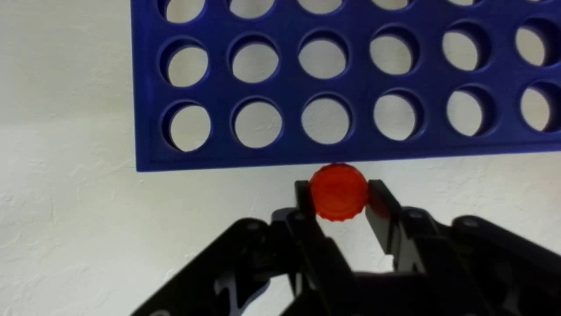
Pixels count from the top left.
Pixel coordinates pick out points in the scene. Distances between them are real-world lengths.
| d(pixel (x=326, y=57), pixel (x=60, y=251)) | 11.7 in |
| range to pixel (x=90, y=231) | 11.0 in |
| depth reading for pixel (x=534, y=213) | 13.2 in |
| real distance pixel (x=175, y=266) to pixel (x=534, y=213) | 14.4 in |
| pixel (x=175, y=266) distance to camera | 11.3 in |
